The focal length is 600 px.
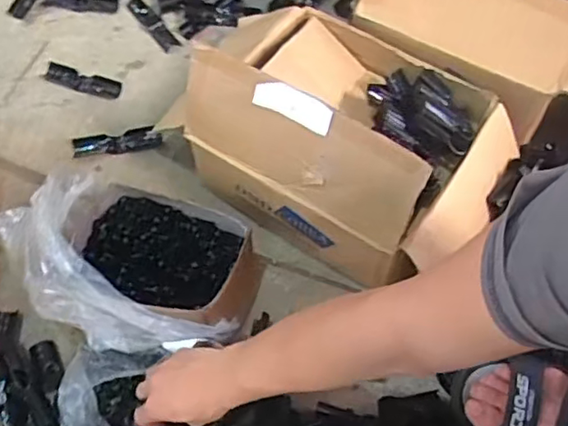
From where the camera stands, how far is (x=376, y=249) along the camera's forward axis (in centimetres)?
70.4

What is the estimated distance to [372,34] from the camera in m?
0.862

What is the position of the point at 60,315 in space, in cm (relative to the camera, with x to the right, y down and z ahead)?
(-25.6, 11.7, 70.1)

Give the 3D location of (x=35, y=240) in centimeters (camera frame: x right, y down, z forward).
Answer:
(-28.9, 3.2, 71.2)

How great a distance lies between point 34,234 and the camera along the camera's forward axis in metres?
0.714

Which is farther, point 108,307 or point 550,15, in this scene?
point 550,15

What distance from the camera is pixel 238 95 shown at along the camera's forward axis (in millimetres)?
675

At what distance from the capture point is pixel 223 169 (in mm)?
782

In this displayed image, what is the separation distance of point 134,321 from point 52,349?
5.58 inches

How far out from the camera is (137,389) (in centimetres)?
69.0

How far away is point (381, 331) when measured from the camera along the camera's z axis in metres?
0.453

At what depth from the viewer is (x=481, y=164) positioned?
0.772 metres

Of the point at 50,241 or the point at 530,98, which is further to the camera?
the point at 530,98

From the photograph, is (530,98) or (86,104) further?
(86,104)

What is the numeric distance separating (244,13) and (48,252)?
522 mm

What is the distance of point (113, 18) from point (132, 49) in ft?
0.268

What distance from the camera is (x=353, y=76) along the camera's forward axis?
0.885 m

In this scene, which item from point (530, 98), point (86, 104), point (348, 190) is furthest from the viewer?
point (86, 104)

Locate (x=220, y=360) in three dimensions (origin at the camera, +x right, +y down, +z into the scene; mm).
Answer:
(-64, 149, 613)

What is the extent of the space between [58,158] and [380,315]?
0.628 metres

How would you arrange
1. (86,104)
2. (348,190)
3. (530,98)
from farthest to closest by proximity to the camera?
(86,104)
(530,98)
(348,190)

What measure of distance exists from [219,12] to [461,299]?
29.65 inches

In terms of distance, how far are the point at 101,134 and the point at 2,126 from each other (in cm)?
15.4
